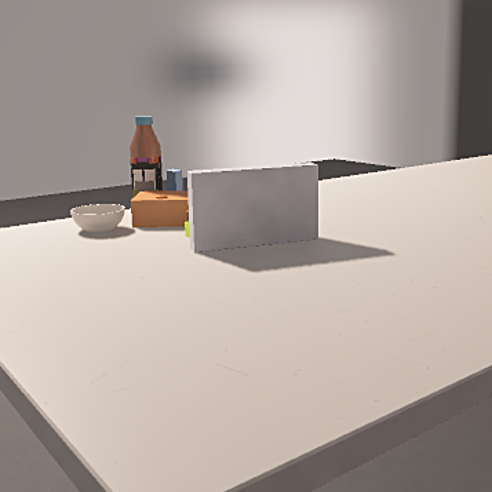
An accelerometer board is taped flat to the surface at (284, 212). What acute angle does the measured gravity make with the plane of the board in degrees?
~0°
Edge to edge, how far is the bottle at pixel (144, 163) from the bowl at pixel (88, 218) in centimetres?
~6.8 centimetres
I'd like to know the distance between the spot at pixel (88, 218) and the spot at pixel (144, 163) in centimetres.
~16.5 centimetres
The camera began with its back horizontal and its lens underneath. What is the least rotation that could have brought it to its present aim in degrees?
~75°
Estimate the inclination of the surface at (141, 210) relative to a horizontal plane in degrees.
~90°
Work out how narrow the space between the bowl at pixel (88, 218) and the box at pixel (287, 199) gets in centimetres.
~16.0 centimetres
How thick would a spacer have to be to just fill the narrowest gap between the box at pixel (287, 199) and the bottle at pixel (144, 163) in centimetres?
~24.1 centimetres
